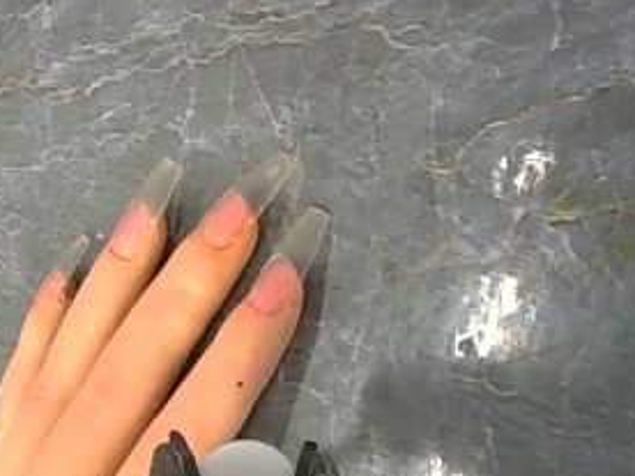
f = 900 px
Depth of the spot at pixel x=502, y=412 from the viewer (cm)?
16 cm
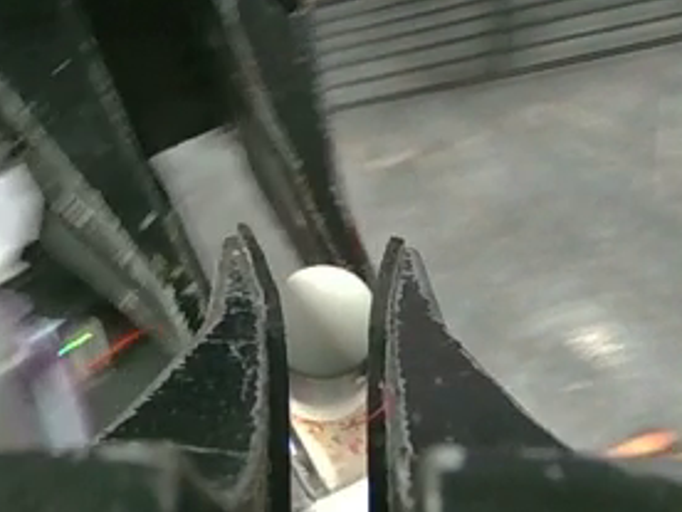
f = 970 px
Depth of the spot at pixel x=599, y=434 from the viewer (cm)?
56 cm
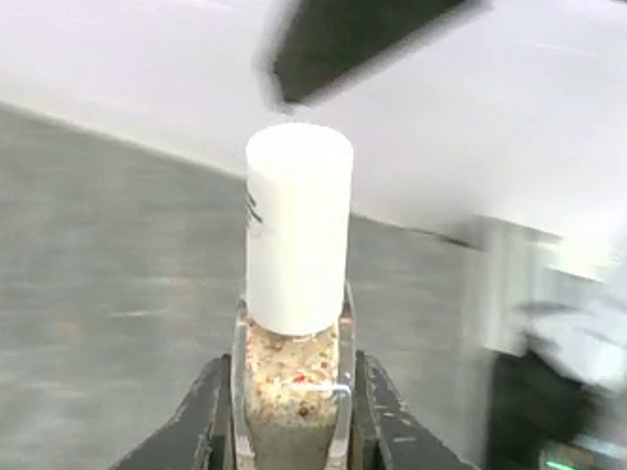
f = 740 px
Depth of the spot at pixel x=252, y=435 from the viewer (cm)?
12 cm
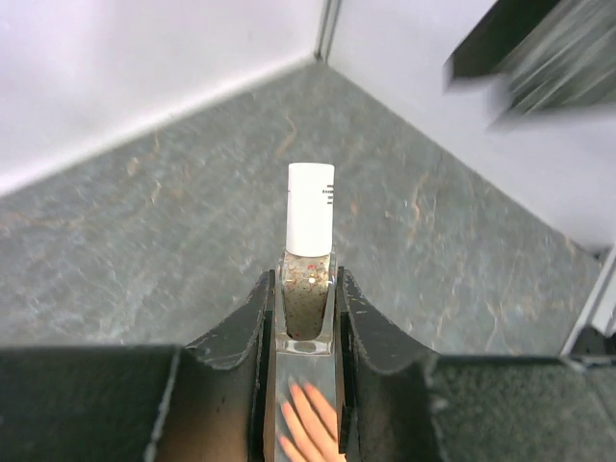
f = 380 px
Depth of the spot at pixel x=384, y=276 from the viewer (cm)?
56 cm
